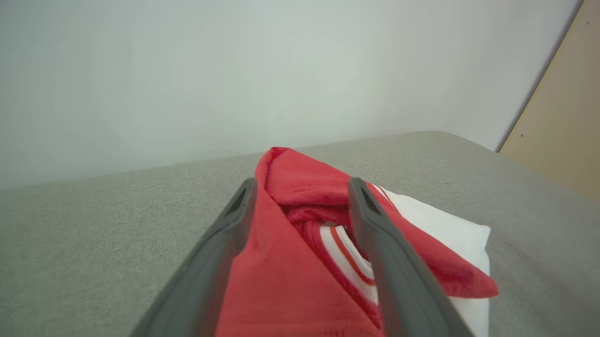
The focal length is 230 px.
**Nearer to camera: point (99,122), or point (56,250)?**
Point (56,250)

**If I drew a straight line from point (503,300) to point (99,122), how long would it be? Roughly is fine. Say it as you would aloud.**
Twenty-three inches

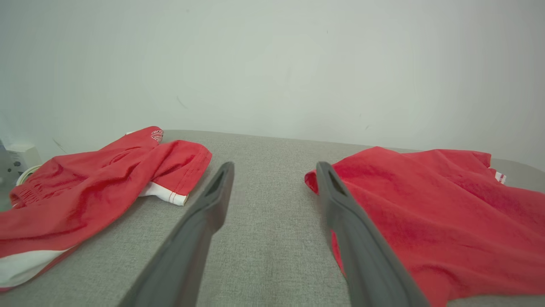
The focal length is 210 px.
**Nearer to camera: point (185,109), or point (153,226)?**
Point (153,226)

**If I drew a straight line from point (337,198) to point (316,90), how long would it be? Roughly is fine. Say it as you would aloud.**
Twenty-two inches

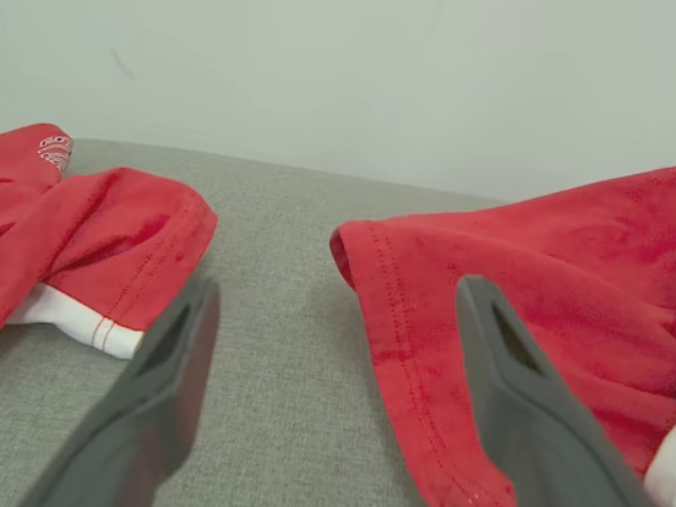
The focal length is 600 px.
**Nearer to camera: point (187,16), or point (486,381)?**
Point (486,381)

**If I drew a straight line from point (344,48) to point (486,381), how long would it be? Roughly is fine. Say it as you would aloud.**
Twenty-one inches

